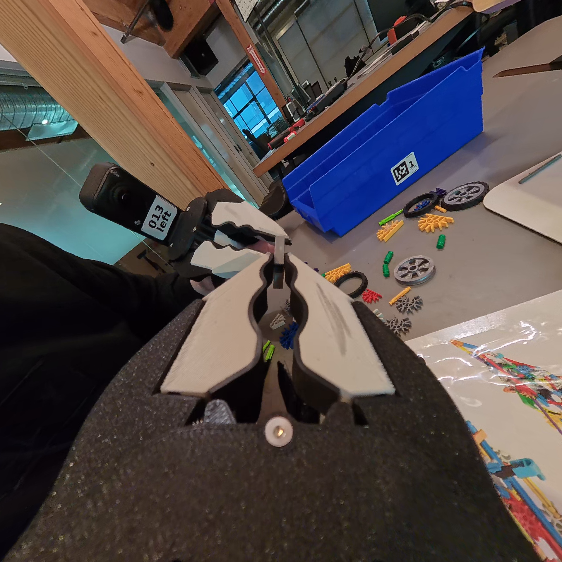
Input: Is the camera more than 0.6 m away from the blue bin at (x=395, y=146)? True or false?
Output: false
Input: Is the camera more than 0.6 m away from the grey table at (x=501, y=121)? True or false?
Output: false
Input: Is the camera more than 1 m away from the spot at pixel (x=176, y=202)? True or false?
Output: false
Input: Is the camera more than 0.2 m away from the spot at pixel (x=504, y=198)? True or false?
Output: true
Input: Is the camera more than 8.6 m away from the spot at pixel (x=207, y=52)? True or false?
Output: false
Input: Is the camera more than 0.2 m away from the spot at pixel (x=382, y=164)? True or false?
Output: true
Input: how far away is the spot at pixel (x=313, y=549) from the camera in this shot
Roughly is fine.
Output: 0.04 m
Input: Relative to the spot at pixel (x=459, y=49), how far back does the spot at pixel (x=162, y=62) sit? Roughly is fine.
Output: 3.28 m
